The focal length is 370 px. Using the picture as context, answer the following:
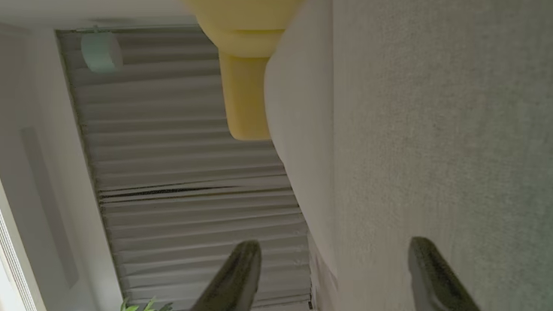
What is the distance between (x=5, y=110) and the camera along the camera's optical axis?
3.32 m

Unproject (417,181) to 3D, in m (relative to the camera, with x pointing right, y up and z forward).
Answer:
(0.071, -0.012, 0.182)

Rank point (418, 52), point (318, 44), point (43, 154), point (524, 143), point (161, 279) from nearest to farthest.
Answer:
point (524, 143)
point (418, 52)
point (318, 44)
point (43, 154)
point (161, 279)

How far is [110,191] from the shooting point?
3.96 m

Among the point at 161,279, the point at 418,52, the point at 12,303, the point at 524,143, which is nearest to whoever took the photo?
the point at 524,143

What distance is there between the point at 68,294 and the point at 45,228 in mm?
699

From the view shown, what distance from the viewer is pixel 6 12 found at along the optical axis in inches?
109.88

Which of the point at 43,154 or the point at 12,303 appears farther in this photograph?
the point at 43,154

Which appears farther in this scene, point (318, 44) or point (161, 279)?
point (161, 279)

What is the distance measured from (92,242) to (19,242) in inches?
35.18

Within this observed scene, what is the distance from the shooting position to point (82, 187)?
3885 mm

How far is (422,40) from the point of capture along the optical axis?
176mm

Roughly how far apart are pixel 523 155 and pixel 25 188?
3.95 metres

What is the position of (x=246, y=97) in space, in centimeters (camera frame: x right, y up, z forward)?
(-21.4, 41.8, 291.0)

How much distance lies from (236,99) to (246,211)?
1.49 meters

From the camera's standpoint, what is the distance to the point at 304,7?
0.74 metres

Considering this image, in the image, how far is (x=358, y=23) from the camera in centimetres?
27.8

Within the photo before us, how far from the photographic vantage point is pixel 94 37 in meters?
3.16

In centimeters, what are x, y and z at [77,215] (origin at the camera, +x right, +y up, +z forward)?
(-197.7, -61.8, 392.3)

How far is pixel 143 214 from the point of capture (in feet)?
13.12

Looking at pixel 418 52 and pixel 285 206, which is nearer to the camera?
pixel 418 52

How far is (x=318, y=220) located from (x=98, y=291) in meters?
4.13

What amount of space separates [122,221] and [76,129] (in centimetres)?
96.9
